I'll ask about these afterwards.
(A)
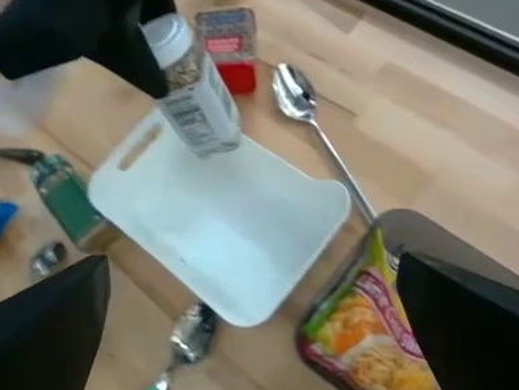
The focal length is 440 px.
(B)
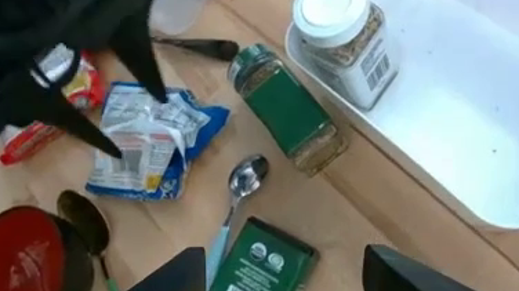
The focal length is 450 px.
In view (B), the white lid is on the right.
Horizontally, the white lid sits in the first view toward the left.
